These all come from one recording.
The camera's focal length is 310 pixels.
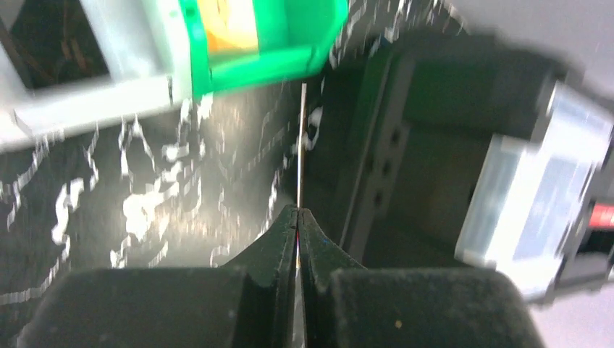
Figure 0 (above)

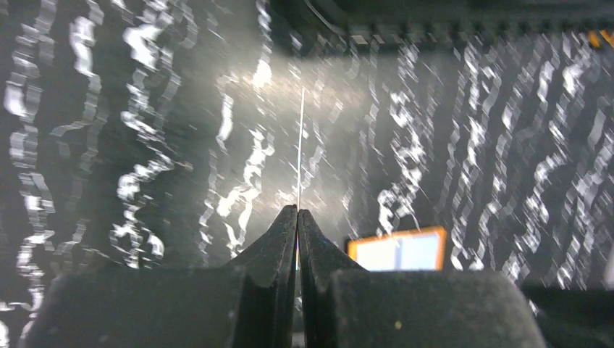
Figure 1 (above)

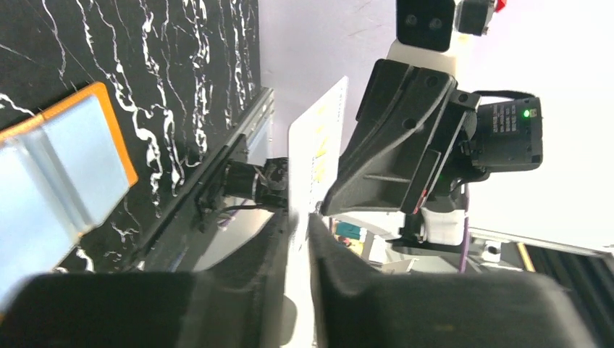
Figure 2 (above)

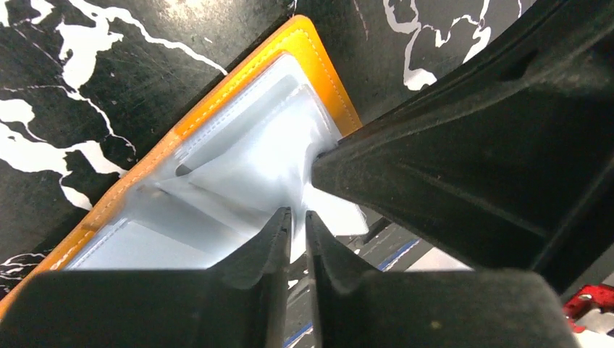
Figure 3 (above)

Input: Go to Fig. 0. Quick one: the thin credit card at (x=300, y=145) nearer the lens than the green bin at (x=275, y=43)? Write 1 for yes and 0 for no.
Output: 0
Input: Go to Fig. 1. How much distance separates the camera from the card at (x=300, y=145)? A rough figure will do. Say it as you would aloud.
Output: fifteen inches
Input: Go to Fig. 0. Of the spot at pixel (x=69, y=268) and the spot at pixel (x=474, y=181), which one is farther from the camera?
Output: the spot at pixel (x=69, y=268)
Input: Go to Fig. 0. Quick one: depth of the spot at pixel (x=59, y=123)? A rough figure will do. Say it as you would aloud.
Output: eight inches
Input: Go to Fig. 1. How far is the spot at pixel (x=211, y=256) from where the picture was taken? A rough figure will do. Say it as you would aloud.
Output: fifteen inches
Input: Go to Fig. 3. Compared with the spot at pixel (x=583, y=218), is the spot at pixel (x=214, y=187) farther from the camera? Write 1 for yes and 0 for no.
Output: 1
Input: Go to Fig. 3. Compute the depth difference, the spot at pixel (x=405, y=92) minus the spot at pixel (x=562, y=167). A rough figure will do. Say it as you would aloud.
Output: three inches
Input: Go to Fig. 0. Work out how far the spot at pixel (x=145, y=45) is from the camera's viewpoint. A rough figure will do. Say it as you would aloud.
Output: nine inches
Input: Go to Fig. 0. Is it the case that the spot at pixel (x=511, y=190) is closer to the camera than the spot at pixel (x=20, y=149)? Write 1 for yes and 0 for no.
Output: 1
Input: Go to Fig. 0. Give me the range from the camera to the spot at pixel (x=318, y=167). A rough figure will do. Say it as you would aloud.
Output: thirteen inches
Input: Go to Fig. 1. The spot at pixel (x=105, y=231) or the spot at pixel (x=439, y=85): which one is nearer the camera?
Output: the spot at pixel (x=105, y=231)
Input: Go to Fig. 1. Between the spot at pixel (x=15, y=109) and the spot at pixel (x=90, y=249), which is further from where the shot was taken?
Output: the spot at pixel (x=90, y=249)
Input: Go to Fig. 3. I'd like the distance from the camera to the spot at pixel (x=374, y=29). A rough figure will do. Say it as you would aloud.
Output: five inches
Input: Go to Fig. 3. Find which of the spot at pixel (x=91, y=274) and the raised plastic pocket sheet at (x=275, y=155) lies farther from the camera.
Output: the raised plastic pocket sheet at (x=275, y=155)
